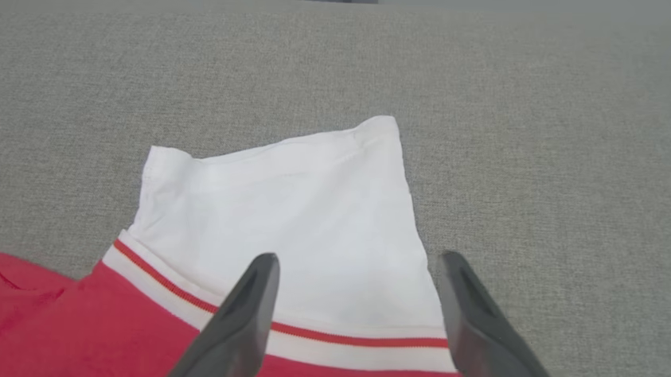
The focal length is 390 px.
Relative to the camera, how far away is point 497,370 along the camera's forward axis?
0.07 m

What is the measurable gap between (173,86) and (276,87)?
61 millimetres

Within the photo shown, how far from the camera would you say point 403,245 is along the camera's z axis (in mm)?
182

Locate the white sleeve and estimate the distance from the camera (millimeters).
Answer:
(289, 205), 195 millimeters

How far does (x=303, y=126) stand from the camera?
22.4cm

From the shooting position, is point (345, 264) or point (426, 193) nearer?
point (345, 264)

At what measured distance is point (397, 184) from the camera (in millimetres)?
195

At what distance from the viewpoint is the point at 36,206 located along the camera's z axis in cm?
20.3

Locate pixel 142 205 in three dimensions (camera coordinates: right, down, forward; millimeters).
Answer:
(-88, 8, 182)

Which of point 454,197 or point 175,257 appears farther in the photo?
point 454,197

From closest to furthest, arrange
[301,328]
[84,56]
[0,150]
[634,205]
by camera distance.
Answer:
[301,328], [634,205], [0,150], [84,56]

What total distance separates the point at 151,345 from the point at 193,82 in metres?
0.15

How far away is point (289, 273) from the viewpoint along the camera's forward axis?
0.18m

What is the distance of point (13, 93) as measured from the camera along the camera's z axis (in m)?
0.25

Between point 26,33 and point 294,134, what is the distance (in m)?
0.21

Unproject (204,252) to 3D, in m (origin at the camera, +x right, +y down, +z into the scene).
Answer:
(-0.060, 0.030, 0.180)

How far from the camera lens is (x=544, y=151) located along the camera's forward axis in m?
0.21

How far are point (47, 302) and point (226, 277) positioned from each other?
0.265 feet
